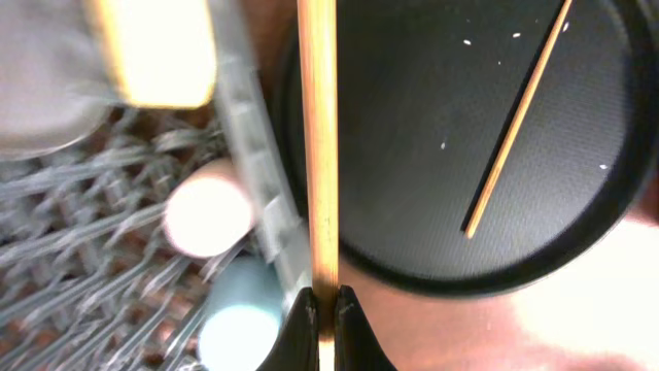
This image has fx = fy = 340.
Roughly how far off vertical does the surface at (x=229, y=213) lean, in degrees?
Approx. 76 deg
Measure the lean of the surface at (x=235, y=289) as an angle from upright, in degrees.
Approx. 9 deg
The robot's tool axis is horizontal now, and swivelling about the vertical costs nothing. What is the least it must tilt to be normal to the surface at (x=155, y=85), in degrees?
Approx. 49 deg
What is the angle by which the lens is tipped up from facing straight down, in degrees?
Approx. 9 deg
